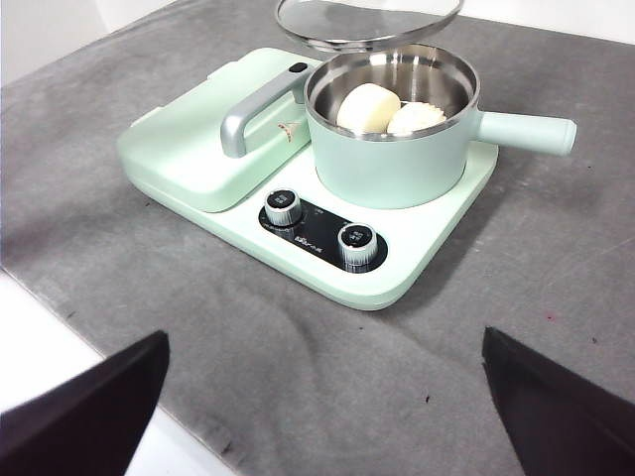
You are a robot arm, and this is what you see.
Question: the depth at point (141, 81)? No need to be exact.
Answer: Depth: 75 cm.

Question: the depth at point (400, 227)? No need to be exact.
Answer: Depth: 40 cm.

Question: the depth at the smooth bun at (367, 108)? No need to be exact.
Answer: Depth: 41 cm.

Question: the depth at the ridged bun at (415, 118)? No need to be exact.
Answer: Depth: 40 cm.

